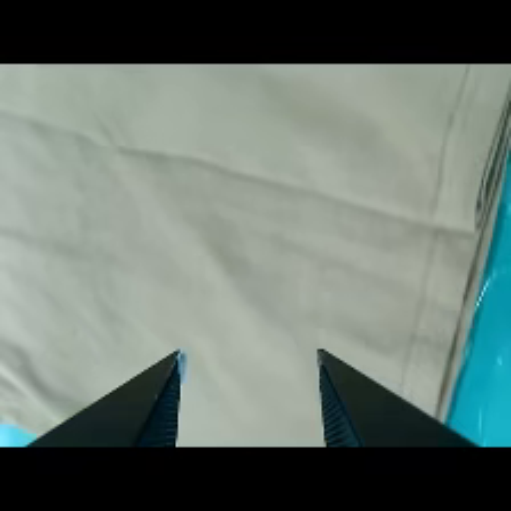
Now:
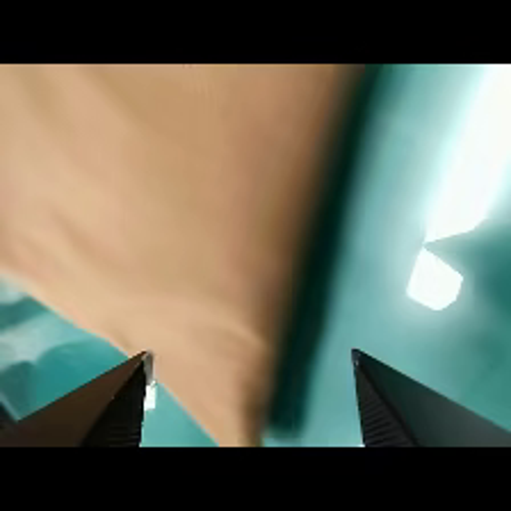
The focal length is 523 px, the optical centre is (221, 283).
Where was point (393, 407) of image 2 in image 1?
on the gripper
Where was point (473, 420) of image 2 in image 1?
on the gripper
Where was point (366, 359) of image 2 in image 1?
on the gripper
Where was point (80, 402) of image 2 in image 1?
on the gripper
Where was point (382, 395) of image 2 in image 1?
on the gripper
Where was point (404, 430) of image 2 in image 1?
on the gripper
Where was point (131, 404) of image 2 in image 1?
on the gripper
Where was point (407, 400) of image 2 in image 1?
on the gripper
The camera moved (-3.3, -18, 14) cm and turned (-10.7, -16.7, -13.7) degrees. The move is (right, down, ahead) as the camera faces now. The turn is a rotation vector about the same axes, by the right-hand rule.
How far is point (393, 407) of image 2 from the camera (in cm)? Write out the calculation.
In image 1: it moves with the camera, so can't triangulate
Depth by eye ≈ 12.9 cm
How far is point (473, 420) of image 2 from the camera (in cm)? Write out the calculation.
In image 1: it moves with the camera, so can't triangulate
Depth by eye ≈ 11.4 cm
